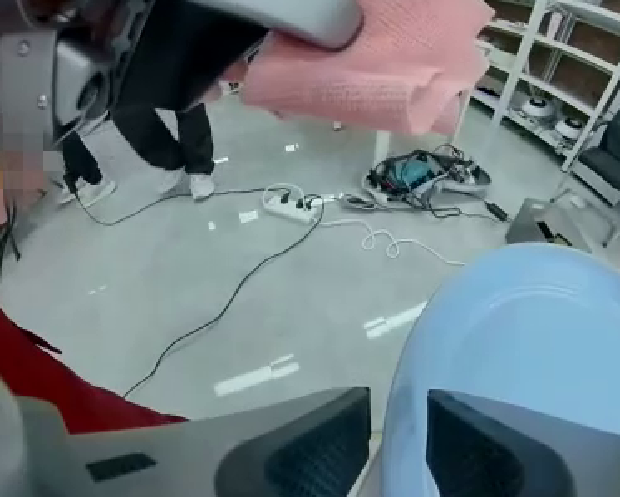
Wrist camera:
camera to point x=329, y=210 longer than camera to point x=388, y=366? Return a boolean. true
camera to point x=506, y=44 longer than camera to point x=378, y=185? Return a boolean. true
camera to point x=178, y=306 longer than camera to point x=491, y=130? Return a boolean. false
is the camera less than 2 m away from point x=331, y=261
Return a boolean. true
